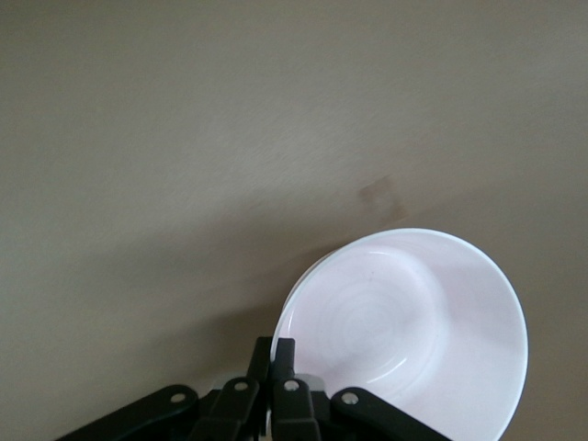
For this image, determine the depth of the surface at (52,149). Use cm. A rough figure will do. 20 centimetres
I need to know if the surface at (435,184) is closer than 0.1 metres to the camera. no
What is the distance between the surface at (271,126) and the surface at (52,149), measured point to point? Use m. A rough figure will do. 0.13 metres
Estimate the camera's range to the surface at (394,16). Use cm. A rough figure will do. 21 centimetres
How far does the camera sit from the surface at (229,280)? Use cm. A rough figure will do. 22 centimetres
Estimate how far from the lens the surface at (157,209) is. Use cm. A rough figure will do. 21 centimetres
